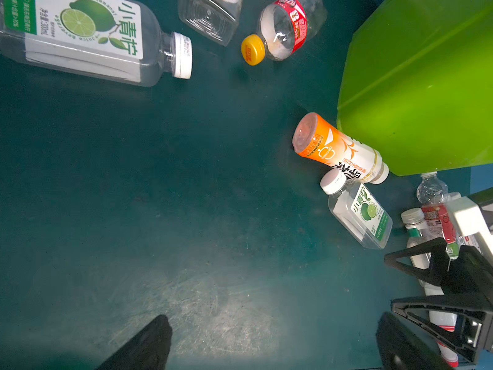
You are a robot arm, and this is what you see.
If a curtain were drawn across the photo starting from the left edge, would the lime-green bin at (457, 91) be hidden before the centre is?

No

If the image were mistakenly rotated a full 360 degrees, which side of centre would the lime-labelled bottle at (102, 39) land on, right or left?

Left

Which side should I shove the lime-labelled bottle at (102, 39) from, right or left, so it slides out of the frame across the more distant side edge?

Left

